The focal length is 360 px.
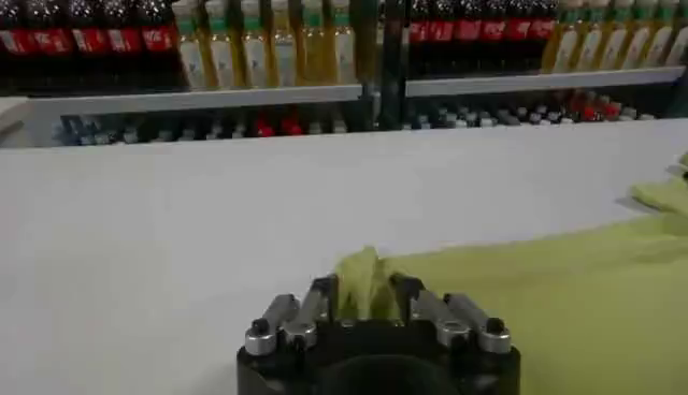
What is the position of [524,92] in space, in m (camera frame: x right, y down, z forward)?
(0.541, -0.331, 1.066)

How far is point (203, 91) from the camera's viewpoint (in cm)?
83.5

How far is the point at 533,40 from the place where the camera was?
94.7 cm

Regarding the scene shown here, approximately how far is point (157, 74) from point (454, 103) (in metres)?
0.785

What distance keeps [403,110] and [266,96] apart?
349mm

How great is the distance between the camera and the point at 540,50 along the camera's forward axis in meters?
0.963

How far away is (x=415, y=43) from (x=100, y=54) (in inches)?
29.45

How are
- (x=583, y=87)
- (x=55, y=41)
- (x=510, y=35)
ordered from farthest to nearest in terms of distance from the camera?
(x=583, y=87) > (x=510, y=35) > (x=55, y=41)

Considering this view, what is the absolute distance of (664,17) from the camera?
0.976 meters

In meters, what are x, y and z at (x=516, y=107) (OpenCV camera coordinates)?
(0.509, -0.280, 1.048)

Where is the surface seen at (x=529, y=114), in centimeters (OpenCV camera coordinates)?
(54.1, -25.8, 103.5)

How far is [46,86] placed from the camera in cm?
79.2

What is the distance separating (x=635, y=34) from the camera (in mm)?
990

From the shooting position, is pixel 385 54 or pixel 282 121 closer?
pixel 385 54

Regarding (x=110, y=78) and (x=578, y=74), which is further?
(x=578, y=74)

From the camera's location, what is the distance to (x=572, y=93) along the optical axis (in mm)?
1074

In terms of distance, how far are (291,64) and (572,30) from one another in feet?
2.508

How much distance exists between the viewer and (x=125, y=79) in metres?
0.830

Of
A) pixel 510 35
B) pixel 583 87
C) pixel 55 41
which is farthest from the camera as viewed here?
pixel 583 87

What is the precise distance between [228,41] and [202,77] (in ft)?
0.344

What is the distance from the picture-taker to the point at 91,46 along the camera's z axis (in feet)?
2.588

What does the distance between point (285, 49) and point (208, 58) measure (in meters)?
0.187

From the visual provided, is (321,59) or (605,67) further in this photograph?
(605,67)
